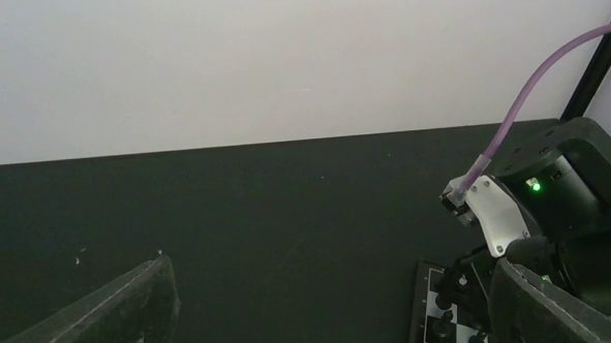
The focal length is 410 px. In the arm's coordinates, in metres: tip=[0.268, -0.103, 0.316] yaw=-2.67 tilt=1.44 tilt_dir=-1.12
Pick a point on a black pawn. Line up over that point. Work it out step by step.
Black pawn: at (477, 341)
Where the gripper would land: below the picture
Error right in the picture ≈ 0.178 m
Error up in the picture ≈ 0.167 m
Picture right, in the arm's axes = (cos(yaw), sin(yaw)) = (cos(-2.67), sin(-2.67)) = (-0.891, -0.454)
Picture up, in the arm's axes = (-sin(yaw), cos(yaw)) = (0.454, -0.891)
Move = error right * picture right + error up * picture up = 0.178 * (-0.891, -0.454) + 0.167 * (0.454, -0.891) = (-0.083, -0.230) m
Goal = tip + move = (0.268, -0.103) + (-0.083, -0.230) = (0.185, -0.333) m
Length of the move = sqrt((-0.083)^2 + (-0.230)^2) = 0.245 m
Already lined up (within 0.02 m)? 0.245 >= 0.02, so no
